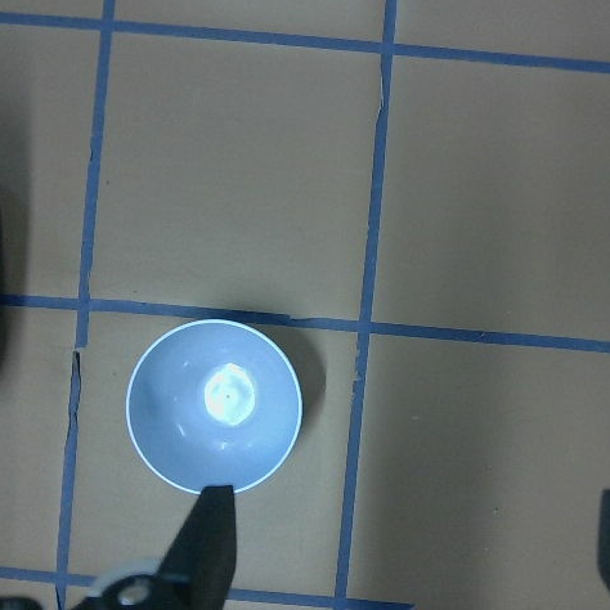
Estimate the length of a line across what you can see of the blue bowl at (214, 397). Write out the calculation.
Real size ~ 13.6 cm
Edge pixels: (126, 410), (301, 401)
Size in the image = sqrt((301 - 126)**2 + (410 - 401)**2) = 175 px
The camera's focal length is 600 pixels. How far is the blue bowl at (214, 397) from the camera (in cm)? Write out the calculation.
Depth = focal length * real size / size in the image = 600 * 13.6 / 175 = 46.6 cm
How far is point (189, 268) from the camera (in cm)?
51.6
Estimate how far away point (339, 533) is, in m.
0.519
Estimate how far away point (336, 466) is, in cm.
51.8
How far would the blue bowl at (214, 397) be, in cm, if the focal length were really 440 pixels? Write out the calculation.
Depth = focal length * real size / size in the image = 440 * 13.6 / 175 = 34.2 cm
